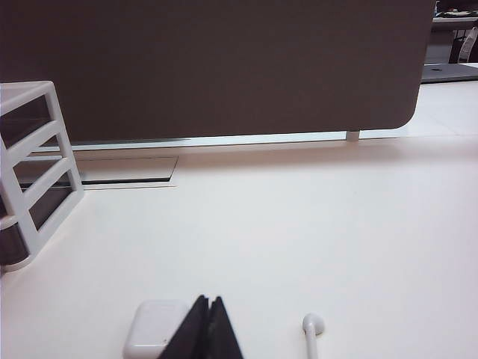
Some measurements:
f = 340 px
how far ahead along the gripper direction is the earphone near (x=313, y=329)
Measure in cm. Answer in a sentence. Answer: It's 10.7 centimetres.
What vertical jog, in the gripper's own frame, puts the fingertips in line with the earphone near (x=313, y=329) in cm? Tell me briefly. Answer: A correction of 16.1 centimetres down.
Tell me whether the earphone near (x=313, y=329) is left or right of the end effector. Tell me briefly. Answer: Right, that's it.
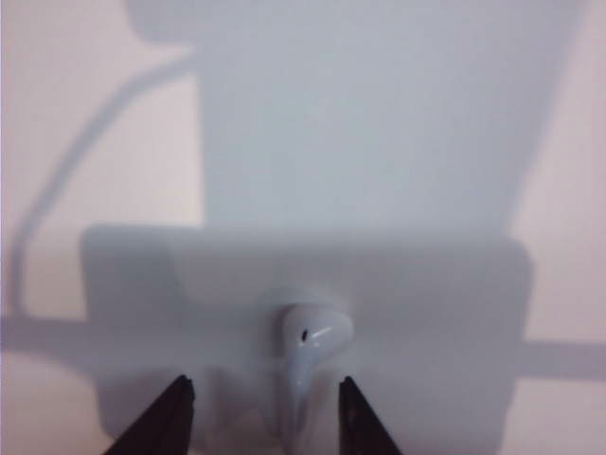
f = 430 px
how far ahead along the gripper direction is the lone wireless earphone near (x=304, y=360)
Measure in cm. Answer in a sentence. Answer: It's 1.2 centimetres.
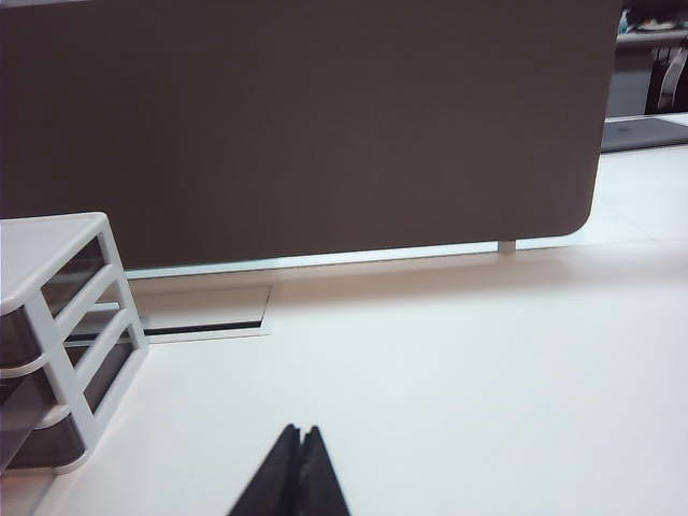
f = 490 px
how far ahead along the gripper direction is the drawer near (x=59, y=334)
Measure in cm. Answer in a sentence. Answer: It's 22.1 centimetres.
